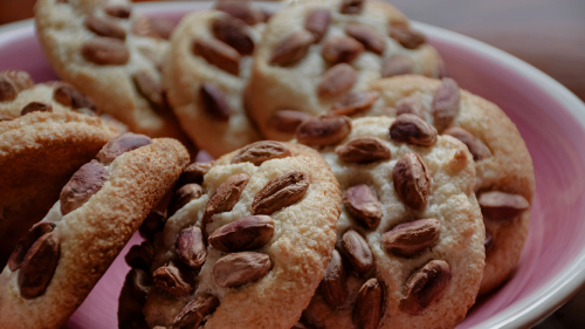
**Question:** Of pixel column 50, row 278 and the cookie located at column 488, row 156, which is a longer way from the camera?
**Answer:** The cookie located at column 488, row 156 is further.

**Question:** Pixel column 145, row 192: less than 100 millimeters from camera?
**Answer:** no

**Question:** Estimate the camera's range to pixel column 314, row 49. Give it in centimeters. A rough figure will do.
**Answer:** I'd estimate 24 centimeters.

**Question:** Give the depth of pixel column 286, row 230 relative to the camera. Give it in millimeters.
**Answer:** 161 millimeters.

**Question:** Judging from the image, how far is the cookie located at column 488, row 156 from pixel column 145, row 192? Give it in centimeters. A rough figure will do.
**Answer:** I get 9 centimeters.

